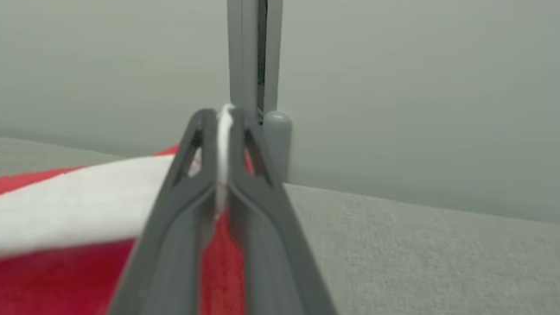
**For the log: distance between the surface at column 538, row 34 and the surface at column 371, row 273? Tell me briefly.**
Somewhere around 36.7 centimeters.

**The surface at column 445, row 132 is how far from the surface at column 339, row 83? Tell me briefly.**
approx 14.6 centimeters

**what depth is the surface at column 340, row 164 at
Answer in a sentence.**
Its depth is about 62.0 centimeters.

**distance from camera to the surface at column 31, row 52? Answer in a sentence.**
The surface at column 31, row 52 sits about 56.3 centimeters away.

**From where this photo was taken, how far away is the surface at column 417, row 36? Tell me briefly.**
About 49.0 centimeters.

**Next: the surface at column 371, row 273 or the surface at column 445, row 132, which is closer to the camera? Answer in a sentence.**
Pretty sure it's the surface at column 371, row 273.

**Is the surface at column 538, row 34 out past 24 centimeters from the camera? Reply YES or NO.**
YES

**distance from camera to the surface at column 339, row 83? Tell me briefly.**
About 54.1 centimeters from the camera.

